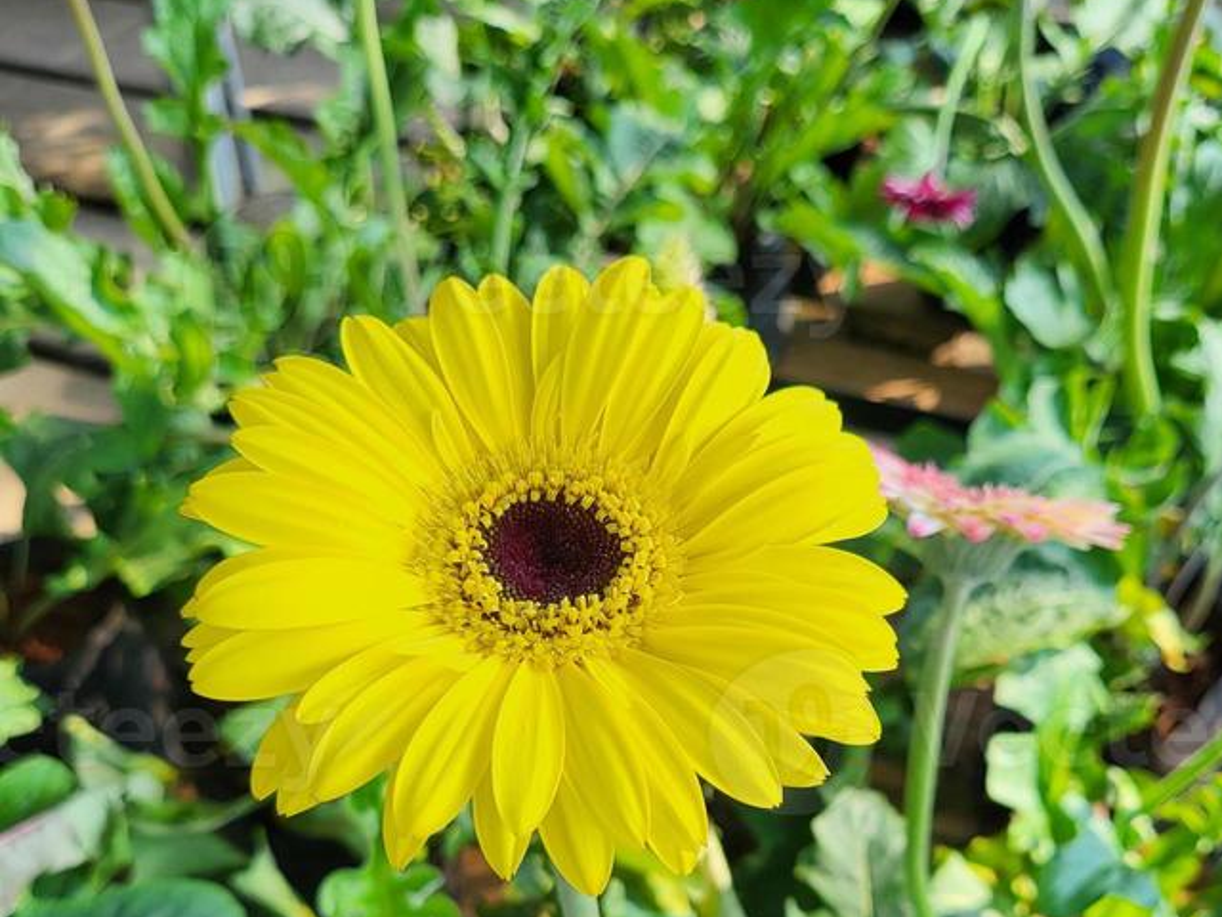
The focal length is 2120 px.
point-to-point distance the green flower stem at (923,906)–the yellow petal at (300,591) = 212 mm.
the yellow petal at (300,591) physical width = 12 mm.
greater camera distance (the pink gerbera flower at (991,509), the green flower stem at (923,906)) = The green flower stem.
